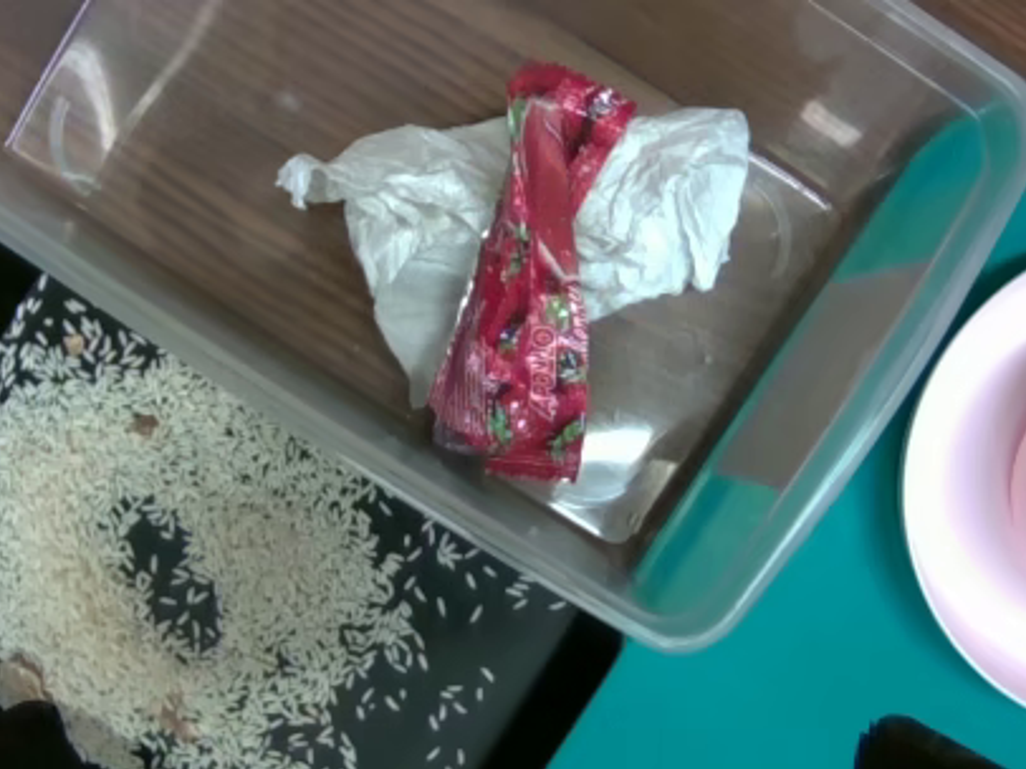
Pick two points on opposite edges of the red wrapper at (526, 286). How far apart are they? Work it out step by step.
Actual span ≈ 13.2 cm
Edge pixels: (498, 471), (560, 66)
Span in the image = sqrt((560 - 498)^2 + (471 - 66)^2) = 410 px
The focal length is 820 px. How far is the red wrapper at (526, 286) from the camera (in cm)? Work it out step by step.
Distance from the camera = focal length * actual span / span in the image = 820 * 13.2 / 410 = 26.4 cm
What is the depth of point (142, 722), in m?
0.323
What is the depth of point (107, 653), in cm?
32.1
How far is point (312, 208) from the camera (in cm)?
31.6
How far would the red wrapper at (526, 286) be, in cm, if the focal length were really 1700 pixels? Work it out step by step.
Distance from the camera = focal length * actual span / span in the image = 1700 * 13.2 / 410 = 54.7 cm
